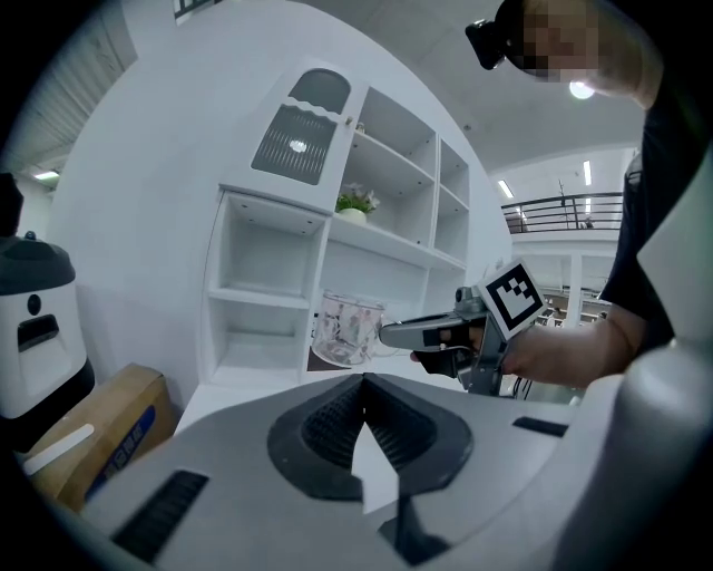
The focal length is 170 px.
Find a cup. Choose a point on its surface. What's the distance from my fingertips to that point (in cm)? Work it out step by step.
Where the fingertips would meet: at (370, 363), depth: about 11.0 cm
Cup: at (348, 329), depth: about 19.2 cm
Forward = object depth - fingertip depth = 19.2 - 11.0 = 8.2 cm
Right of the fingertips: about -2.0 cm
Down from the fingertips: about -0.3 cm
Distance = sqrt(forward^2 + right^2 + down^2) = sqrt(8.2^2 + (-2.0)^2 + (-0.3)^2) = 8.4 cm
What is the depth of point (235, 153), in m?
0.295
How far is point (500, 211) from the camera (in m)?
1.520
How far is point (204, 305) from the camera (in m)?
0.313
